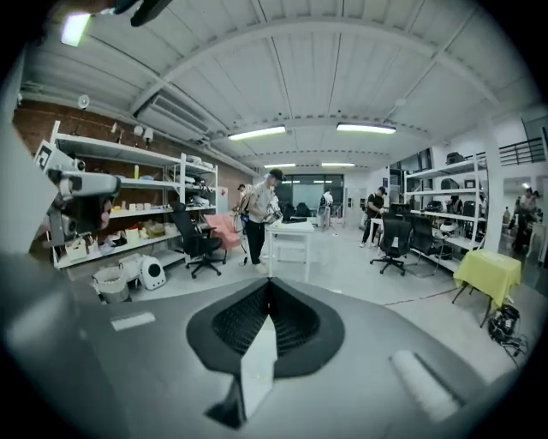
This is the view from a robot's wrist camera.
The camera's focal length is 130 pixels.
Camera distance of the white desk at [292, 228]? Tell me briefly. Depth: 1.73 m.
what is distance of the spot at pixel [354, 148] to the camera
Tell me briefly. That's 3.74 m.
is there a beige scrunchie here no
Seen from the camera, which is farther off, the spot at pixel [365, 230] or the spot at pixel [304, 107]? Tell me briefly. The spot at pixel [365, 230] is the more distant one.
